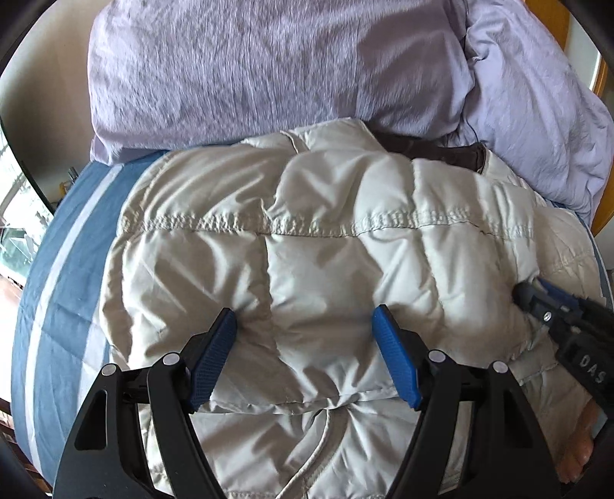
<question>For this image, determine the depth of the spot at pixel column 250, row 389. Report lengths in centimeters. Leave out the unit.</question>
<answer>9.8</answer>
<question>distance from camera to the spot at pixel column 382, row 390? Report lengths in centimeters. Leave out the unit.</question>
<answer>9.9</answer>
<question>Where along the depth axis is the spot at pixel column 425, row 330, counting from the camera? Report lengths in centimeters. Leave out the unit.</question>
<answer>10.3</answer>
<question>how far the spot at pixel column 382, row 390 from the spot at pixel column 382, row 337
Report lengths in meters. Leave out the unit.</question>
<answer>0.031</answer>
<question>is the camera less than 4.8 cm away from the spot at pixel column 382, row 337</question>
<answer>no</answer>
